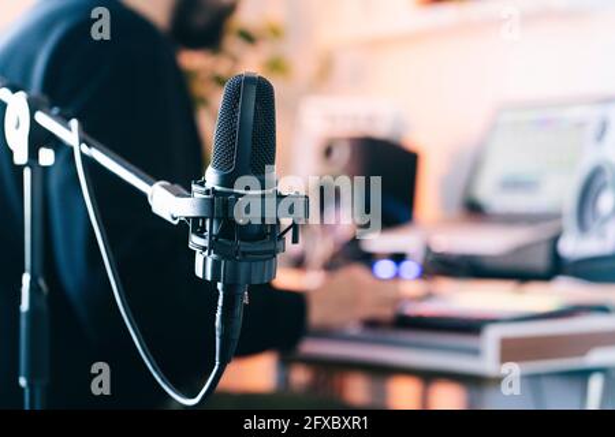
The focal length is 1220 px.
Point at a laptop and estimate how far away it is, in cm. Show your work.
Position in the image: (522, 178)
Edge pixels: (455, 253), (599, 101)
Size in pixels = sqrt((599 - 455)^2 + (253 - 101)^2) = 209 px
Physical size ≈ 35.0 cm
Depth = focal length * physical size / size in pixels = 1220 * 35.0 / 209 = 204.3 cm
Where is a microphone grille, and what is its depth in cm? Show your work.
Position in the image: (258, 129)
Edge pixels: (230, 171), (258, 77)
Size in pixels = sqrt((258 - 230)^2 + (171 - 77)^2) = 98 px
Physical size ≈ 7.8 cm
Depth = focal length * physical size / size in pixels = 1220 * 7.8 / 98 = 97.1 cm
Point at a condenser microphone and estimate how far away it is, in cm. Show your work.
Position in the image: (228, 187)
Edge pixels: (234, 283), (248, 73)
Size in pixels = sqrt((248 - 234)^2 + (283 - 73)^2) = 210 px
Physical size ≈ 16.6 cm
Depth = focal length * physical size / size in pixels = 1220 * 16.6 / 210 = 96.4 cm
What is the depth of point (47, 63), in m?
1.31
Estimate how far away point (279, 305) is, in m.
1.55
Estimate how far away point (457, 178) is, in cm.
237.6
